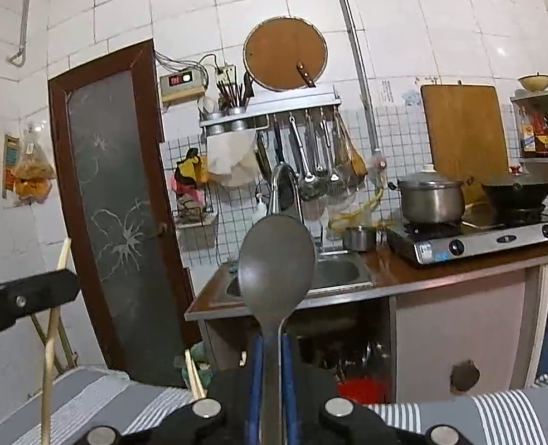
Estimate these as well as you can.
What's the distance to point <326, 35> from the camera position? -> 4.5ft
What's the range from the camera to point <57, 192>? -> 5.0ft
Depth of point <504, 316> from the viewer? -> 3.2ft
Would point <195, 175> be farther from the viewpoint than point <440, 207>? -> yes
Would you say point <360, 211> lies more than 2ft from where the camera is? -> yes
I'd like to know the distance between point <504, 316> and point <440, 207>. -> 1.5ft
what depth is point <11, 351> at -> 4.0ft
